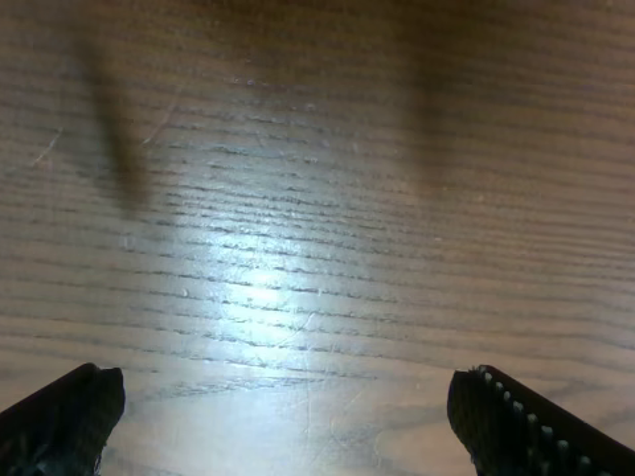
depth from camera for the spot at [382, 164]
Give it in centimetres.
About 12.2 cm
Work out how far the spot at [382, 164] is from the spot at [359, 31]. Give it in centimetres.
About 3.5 cm
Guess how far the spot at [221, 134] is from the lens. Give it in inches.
About 4.4 in
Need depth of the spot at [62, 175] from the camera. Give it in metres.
About 0.110 m
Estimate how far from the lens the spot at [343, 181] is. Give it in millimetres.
About 123 mm
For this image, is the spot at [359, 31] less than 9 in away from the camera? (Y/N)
Y
